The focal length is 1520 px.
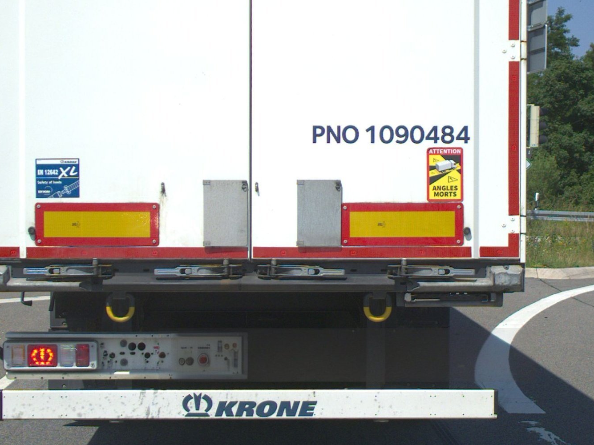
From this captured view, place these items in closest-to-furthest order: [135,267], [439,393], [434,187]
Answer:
[135,267] → [434,187] → [439,393]

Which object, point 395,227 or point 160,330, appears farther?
point 160,330

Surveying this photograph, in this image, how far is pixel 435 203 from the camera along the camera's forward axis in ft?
23.9

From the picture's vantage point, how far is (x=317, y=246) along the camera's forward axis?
731 cm

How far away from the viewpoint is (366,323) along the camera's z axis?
9.43 m

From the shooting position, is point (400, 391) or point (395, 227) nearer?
point (395, 227)

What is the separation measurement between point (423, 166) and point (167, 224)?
1.31 meters

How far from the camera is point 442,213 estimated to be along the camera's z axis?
23.5 feet

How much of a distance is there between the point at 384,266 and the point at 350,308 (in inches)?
80.5

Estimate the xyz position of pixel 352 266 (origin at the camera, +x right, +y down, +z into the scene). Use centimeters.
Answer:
(25, 20, 697)

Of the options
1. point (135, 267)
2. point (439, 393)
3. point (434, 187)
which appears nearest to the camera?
point (135, 267)

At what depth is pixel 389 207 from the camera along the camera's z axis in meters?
7.34

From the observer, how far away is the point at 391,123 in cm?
742

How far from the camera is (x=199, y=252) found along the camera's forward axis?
7377 millimetres

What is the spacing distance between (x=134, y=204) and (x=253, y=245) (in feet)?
2.05

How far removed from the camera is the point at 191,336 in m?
10.0

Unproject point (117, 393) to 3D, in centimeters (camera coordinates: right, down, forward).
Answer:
(-104, 98, 881)

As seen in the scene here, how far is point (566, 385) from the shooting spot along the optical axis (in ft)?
38.7

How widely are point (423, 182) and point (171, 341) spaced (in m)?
2.70

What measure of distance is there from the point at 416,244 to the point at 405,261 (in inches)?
3.7

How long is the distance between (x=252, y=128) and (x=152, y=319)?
1865mm

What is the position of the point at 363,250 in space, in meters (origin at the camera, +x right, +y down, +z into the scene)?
(0.30, 0.13, 6.98)
